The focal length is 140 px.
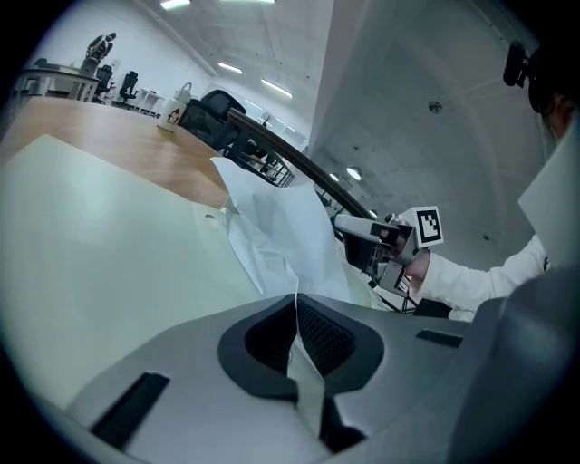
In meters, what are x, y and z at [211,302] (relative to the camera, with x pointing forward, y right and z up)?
(0.107, -0.072, -0.067)

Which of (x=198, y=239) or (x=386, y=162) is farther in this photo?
(x=386, y=162)

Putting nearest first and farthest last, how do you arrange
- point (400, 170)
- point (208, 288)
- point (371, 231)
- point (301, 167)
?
point (208, 288)
point (371, 231)
point (301, 167)
point (400, 170)

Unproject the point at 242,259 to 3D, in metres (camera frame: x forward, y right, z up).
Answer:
(0.174, -0.064, -0.040)

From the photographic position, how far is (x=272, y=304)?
0.287 feet

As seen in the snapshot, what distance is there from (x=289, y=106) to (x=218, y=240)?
221.03 inches

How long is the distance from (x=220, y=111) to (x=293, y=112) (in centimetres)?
468.1

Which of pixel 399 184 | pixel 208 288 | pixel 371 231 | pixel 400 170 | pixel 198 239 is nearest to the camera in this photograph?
pixel 208 288

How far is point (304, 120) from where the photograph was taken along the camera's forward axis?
160.49 inches

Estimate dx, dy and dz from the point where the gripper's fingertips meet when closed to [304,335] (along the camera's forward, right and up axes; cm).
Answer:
(-1.7, 0.3, -3.1)

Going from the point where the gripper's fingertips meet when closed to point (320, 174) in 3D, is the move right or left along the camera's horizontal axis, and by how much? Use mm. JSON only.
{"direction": "right", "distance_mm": 159}

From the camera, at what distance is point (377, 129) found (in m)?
2.786

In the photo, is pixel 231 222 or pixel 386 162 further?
pixel 386 162

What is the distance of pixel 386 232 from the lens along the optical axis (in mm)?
193

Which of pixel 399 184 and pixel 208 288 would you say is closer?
pixel 208 288

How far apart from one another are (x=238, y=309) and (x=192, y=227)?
0.133 metres

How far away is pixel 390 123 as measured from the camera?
2372mm

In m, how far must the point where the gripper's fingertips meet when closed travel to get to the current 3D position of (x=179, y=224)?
0.160

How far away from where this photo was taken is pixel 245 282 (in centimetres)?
15.2

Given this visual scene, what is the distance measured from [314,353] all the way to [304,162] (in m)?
0.788

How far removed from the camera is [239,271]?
0.520 ft

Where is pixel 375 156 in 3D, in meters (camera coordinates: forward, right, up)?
(3.839, 2.837, 2.453)

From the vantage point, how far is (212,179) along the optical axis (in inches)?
12.72

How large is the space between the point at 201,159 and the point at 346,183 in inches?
267.86

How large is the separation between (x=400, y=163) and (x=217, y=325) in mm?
5300

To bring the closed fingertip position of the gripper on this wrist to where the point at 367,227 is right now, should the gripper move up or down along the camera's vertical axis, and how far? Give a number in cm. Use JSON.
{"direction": "up", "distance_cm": 5.6}

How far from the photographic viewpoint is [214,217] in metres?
0.202
